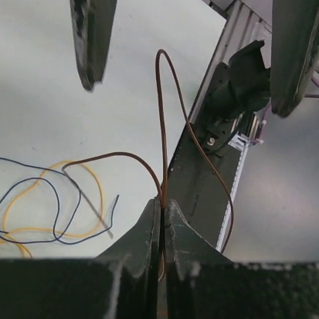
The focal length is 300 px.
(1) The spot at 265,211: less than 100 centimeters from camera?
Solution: yes
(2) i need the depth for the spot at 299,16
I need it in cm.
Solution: It's about 8.9 centimeters away.
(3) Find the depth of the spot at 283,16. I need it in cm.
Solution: The spot at 283,16 sits about 10.1 centimeters away.
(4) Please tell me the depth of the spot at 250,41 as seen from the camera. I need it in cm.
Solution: 68.7 centimeters.
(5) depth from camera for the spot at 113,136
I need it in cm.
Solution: Estimated at 46.4 centimeters.
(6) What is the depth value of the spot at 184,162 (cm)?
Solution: It's 50.8 centimeters away.
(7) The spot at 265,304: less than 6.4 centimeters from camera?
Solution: yes
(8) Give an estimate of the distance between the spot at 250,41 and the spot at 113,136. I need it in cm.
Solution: They're about 42.5 centimeters apart.
